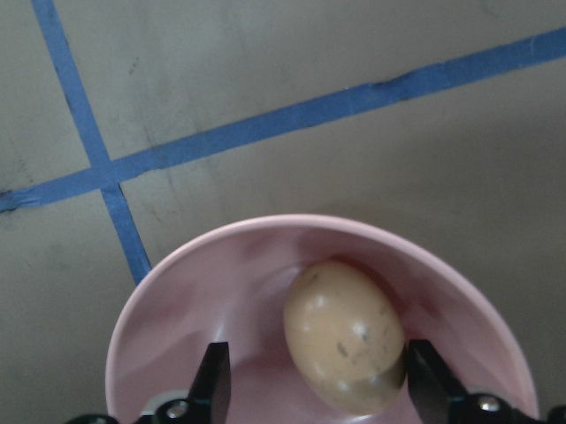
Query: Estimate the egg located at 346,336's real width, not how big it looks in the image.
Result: 0.040 meters
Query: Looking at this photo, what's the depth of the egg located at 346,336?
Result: 0.137 meters
